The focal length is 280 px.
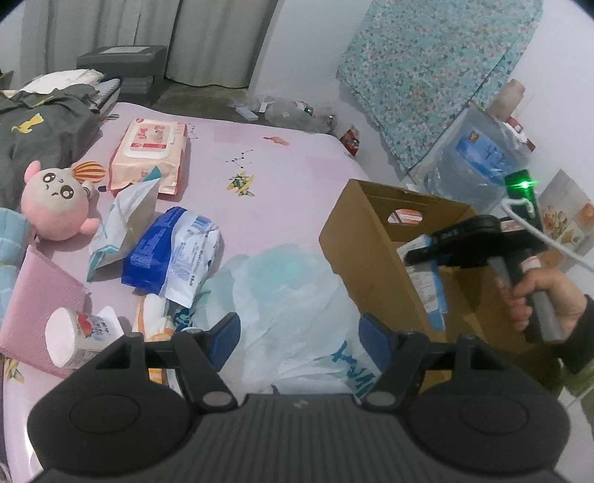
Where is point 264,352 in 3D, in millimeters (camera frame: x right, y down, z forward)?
(-24, 67, 177)

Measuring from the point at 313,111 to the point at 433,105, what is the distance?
89.2 cm

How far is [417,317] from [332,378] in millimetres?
97

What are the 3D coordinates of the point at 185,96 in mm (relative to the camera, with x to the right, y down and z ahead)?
(-838, -1140, 1683)

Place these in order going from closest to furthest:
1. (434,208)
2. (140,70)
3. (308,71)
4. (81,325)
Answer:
(81,325)
(434,208)
(140,70)
(308,71)

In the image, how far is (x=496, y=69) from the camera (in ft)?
2.30

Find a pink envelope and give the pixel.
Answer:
[33,297]

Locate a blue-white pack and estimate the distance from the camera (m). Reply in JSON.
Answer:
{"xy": [174, 253], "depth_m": 0.261}

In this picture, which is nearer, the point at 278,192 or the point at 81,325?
the point at 81,325

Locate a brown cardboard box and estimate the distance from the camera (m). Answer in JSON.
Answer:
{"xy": [356, 242], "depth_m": 0.316}

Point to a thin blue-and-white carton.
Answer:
(426, 282)

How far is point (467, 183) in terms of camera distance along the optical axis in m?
0.71

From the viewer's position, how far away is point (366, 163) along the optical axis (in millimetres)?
1540

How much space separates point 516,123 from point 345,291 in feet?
2.68

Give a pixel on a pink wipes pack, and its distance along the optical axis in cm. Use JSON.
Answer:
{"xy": [152, 148], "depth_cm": 35.1}

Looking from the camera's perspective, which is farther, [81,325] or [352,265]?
[352,265]

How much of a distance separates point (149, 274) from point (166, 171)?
177 millimetres

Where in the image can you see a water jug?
(482, 163)

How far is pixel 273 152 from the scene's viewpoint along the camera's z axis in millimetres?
548

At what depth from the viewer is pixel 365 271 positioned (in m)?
0.30

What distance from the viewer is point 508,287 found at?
222 mm

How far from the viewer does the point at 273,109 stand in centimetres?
170.4

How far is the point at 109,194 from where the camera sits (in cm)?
33.0
